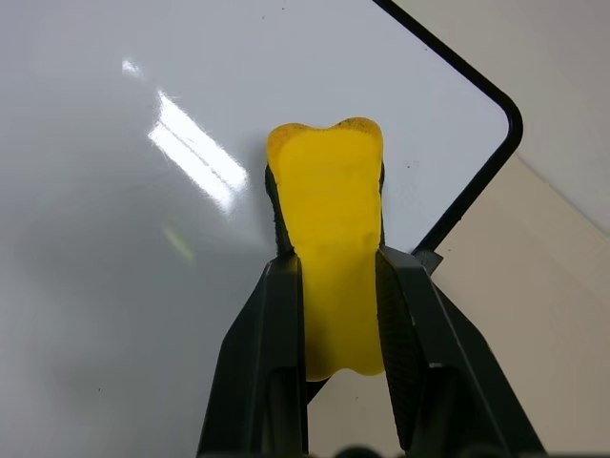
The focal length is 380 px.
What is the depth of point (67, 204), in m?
0.115
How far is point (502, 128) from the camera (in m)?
0.128
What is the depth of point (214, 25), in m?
0.127
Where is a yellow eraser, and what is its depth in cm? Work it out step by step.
Location: (332, 247)
Endpoints: (323, 128), (342, 369)
Apparent size = √((342 − 323)² + (369 − 128)²) = 242 px
True size ≈ 6.3 cm
Distance from the camera = focal length × true size ÷ apparent size = 380 × 6.3 ÷ 242 = 9.9 cm
